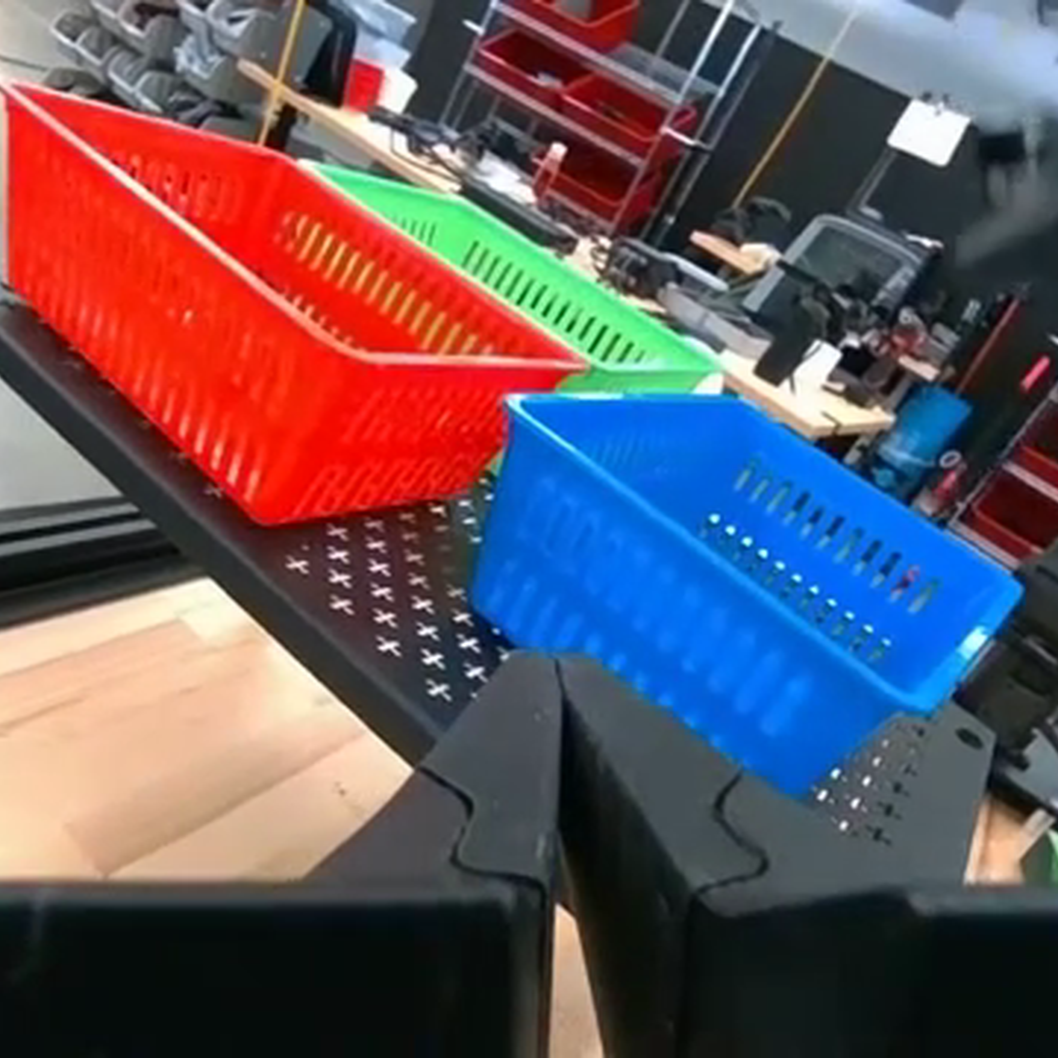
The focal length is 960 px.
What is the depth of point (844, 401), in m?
2.203
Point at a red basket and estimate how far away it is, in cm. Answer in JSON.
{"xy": [216, 277], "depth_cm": 21.8}
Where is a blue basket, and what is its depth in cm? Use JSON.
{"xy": [700, 556], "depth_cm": 19.6}
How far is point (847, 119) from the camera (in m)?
4.359
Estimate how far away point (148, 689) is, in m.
0.371
